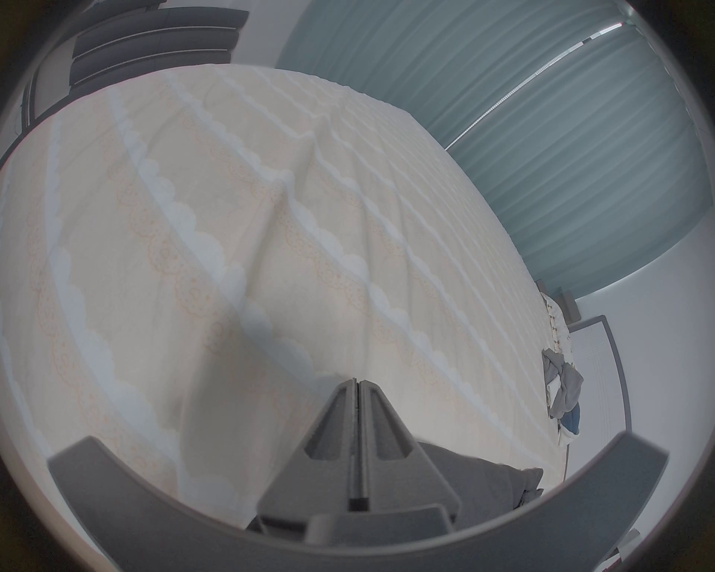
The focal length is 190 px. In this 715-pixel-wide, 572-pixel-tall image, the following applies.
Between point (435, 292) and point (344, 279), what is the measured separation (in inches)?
4.31

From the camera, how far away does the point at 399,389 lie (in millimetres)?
123

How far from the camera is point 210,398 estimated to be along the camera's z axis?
2.54 inches

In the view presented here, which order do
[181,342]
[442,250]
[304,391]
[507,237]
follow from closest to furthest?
1. [181,342]
2. [304,391]
3. [442,250]
4. [507,237]

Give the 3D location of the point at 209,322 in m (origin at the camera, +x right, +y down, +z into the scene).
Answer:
(-0.069, 0.017, 0.076)

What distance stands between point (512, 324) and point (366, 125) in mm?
503

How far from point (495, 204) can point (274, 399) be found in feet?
5.146

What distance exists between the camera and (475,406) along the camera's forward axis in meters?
0.165

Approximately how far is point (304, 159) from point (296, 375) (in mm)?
178

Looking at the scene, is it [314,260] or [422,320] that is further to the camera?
[422,320]

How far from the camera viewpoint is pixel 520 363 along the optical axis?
29.3cm

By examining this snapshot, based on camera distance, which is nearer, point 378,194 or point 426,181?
point 378,194

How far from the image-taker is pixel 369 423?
6.1 cm

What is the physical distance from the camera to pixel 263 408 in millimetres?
76

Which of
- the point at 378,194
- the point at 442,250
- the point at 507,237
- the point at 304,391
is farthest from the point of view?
the point at 507,237

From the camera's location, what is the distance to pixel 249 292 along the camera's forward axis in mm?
93

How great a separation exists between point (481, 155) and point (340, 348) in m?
1.470

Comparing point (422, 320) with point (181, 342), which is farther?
point (422, 320)

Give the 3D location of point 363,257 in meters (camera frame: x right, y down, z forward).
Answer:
(0.005, -0.022, 0.151)

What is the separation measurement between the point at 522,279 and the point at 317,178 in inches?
34.06

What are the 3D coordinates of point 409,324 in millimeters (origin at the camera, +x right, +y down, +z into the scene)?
(43, 32, 153)

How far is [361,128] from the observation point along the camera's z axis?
28.3 cm

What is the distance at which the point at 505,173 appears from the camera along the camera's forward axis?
0.948 meters
